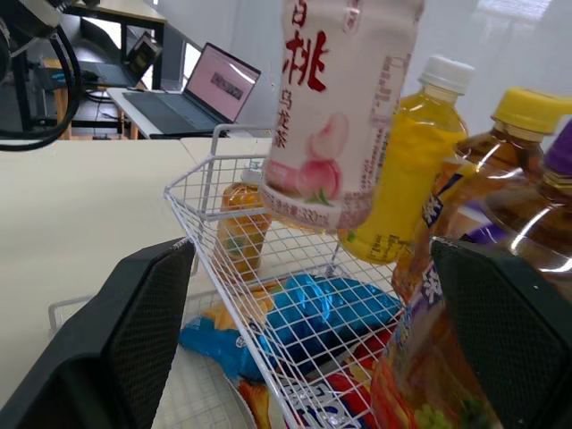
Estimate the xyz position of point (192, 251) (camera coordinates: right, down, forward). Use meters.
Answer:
(-0.027, 0.010, 0.102)

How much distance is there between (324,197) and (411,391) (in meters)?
0.09

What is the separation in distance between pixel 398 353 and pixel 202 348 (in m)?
0.20

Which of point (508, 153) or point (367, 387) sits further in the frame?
point (367, 387)

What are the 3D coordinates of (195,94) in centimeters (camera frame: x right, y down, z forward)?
(-33.1, -44.0, 125.9)

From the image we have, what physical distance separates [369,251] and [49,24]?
11.56 inches

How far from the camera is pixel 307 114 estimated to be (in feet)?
0.52

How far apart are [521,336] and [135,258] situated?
0.08 meters

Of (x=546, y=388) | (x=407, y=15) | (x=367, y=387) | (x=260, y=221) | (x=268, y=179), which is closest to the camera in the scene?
(x=546, y=388)

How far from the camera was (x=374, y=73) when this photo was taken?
147 mm

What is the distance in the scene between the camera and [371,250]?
0.882ft

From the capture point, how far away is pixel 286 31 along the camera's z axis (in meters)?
0.15

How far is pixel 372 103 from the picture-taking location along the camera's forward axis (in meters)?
0.15

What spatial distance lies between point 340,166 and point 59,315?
0.32 meters

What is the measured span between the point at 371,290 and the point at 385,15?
0.809ft

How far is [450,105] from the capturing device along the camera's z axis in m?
0.22

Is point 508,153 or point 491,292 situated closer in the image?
point 491,292

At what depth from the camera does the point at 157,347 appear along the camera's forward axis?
7.4 cm

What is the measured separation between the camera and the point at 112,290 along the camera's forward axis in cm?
6.7

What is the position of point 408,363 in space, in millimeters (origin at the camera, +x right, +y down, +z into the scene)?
(53, 64, 150)

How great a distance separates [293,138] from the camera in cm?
16.5

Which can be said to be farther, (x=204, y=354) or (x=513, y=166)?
(x=204, y=354)

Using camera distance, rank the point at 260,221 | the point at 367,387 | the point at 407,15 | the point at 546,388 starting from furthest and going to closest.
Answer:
the point at 260,221, the point at 367,387, the point at 407,15, the point at 546,388
